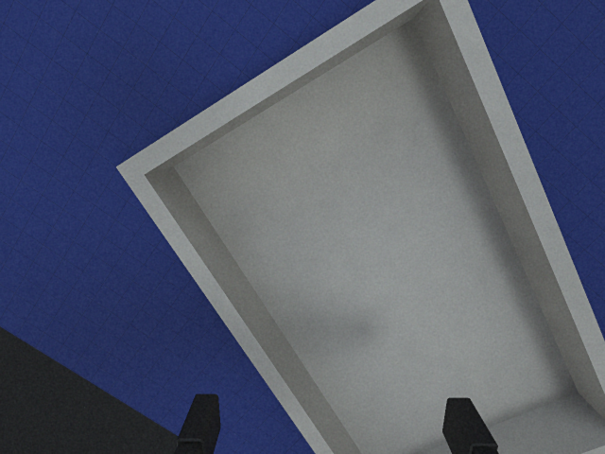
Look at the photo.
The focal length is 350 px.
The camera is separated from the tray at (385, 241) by 16.7 cm.
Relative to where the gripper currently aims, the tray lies 2.8 cm to the right and 4.7 cm up.
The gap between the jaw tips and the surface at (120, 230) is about 13.0 cm.
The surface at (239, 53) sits 14.9 cm from the gripper's fingertips.
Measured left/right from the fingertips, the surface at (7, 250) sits 16.4 cm to the left.
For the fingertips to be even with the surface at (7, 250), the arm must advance 6.5 cm.
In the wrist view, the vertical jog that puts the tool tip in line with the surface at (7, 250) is 3.8 cm up.
